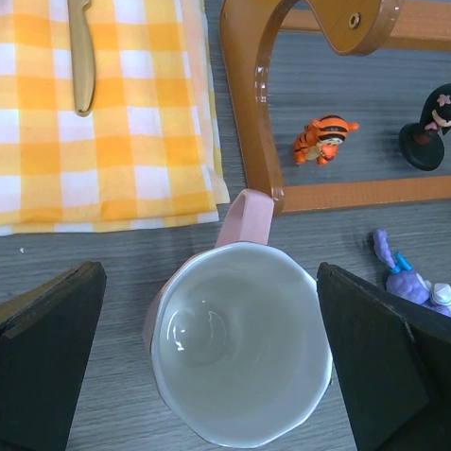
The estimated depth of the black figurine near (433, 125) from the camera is 12.0 inches.
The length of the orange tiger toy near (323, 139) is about 1.8 inches.
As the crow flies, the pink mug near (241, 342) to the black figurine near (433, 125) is 9.3 inches.
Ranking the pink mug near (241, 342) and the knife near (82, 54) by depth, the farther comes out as the knife.
